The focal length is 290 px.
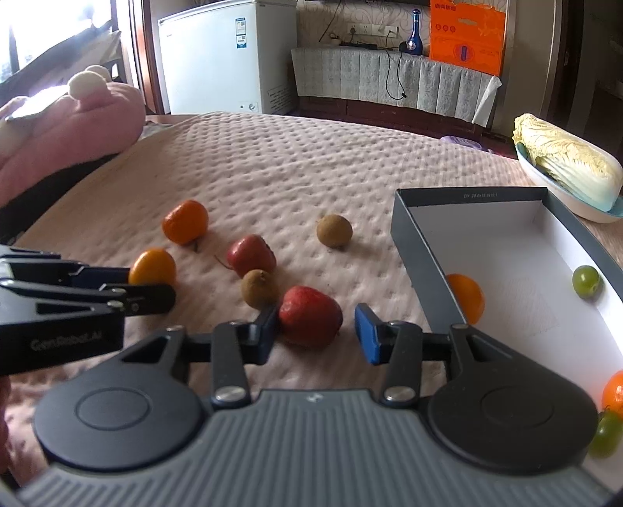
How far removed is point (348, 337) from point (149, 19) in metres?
2.447

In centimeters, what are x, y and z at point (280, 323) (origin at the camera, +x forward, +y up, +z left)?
(13.2, -3.9, 1.7)

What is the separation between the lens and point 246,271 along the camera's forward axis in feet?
0.603

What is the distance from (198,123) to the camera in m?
0.465

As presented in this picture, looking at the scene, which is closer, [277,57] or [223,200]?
[223,200]

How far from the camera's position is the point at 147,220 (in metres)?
0.249

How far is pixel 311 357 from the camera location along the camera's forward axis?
153 mm

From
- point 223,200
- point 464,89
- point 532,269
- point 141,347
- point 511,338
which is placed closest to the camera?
point 141,347

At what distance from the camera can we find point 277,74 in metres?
1.623

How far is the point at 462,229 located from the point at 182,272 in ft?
0.745

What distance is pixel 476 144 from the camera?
138.5cm

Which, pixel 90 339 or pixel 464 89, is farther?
pixel 464 89

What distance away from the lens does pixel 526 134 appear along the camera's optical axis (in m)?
0.323

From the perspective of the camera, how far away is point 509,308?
16.5 cm

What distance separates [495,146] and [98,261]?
1.919 metres

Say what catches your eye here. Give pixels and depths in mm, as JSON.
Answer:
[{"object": "grey box", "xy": [421, 250], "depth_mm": 167}, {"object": "red fruit", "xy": [310, 316], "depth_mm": 130}]

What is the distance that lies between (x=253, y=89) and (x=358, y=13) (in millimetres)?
939

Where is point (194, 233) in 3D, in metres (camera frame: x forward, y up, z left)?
(0.215, 0.005, 0.097)
